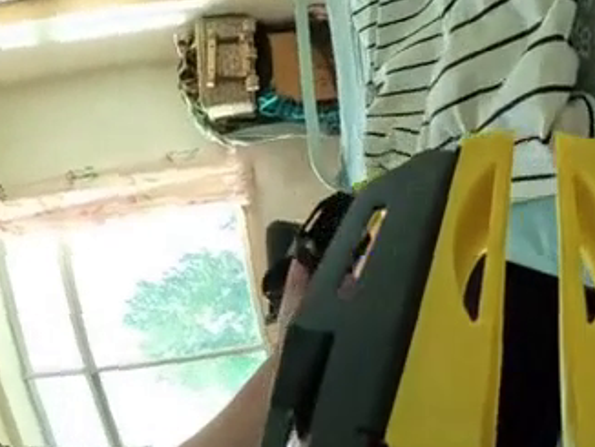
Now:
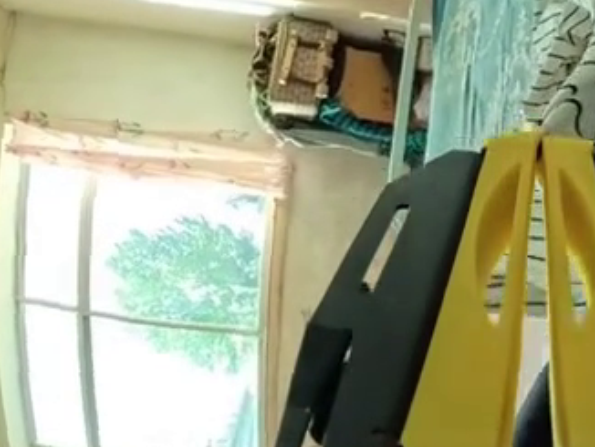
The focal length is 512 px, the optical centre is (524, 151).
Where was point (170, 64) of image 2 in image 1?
[106, 100]
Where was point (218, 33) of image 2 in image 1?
[139, 55]
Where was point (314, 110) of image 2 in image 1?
[251, 105]
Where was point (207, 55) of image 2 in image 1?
[134, 80]
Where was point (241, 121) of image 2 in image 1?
[187, 137]
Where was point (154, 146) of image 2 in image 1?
[110, 186]
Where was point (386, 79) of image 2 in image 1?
[316, 55]
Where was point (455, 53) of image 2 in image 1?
out of view
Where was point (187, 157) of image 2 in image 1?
[145, 188]
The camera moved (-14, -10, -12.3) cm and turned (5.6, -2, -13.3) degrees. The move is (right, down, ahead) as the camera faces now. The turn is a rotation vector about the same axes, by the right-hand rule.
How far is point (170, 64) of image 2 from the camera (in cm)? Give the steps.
In image 1: (106, 100)
Lens distortion: too large to triangulate
Estimated depth ≈ 306.2 cm
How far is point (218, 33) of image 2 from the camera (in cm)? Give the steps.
In image 1: (139, 55)
Lens distortion: too large to triangulate
Estimated depth ≈ 313.1 cm
